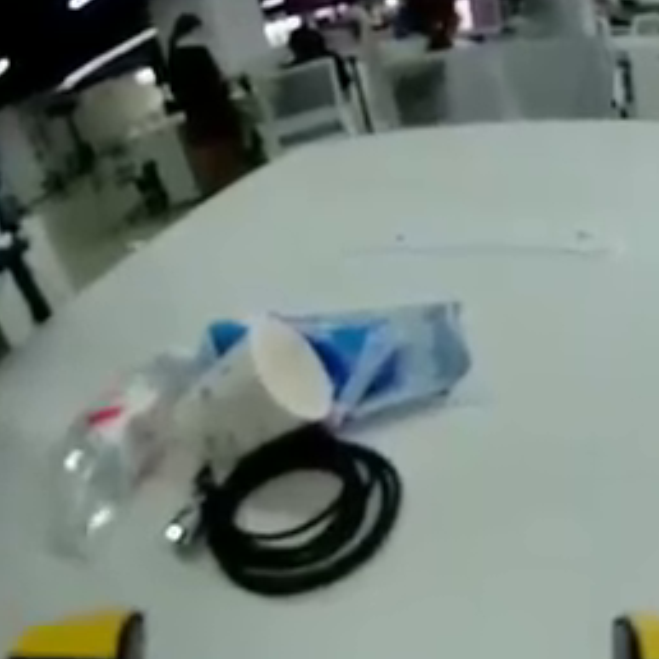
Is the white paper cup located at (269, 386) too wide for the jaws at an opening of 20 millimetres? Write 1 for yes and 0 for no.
1
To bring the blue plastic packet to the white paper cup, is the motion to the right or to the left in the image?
left
